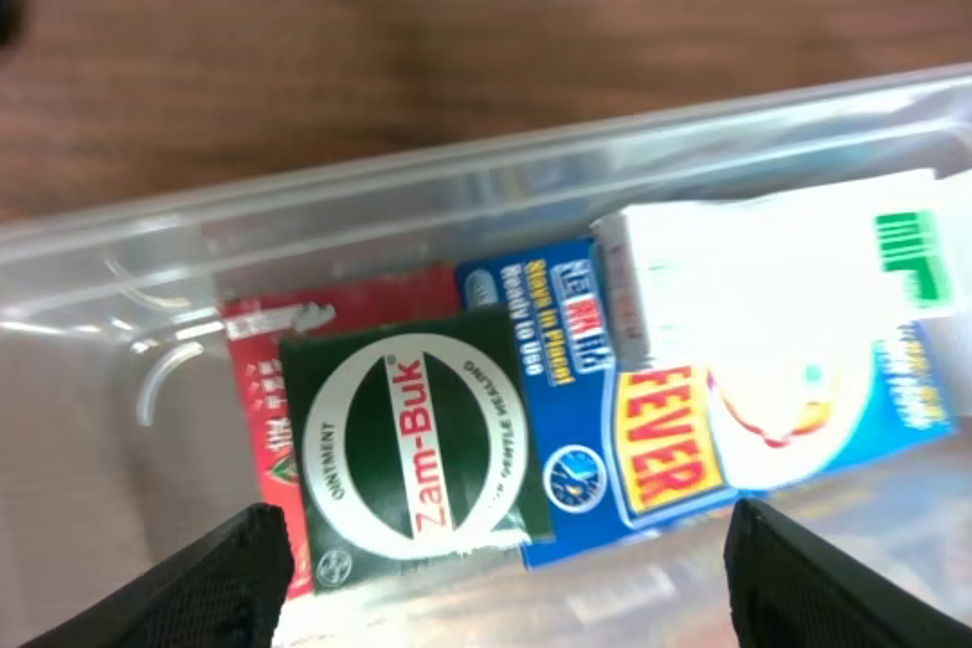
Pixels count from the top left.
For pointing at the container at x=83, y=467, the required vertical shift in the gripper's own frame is down.
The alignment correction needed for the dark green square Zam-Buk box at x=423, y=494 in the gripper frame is 0.017 m left and 0.031 m down.
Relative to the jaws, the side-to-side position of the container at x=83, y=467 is 0.132 m left.
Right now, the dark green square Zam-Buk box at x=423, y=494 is 0.056 m from the gripper tips.
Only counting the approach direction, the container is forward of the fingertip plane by 0.077 m.
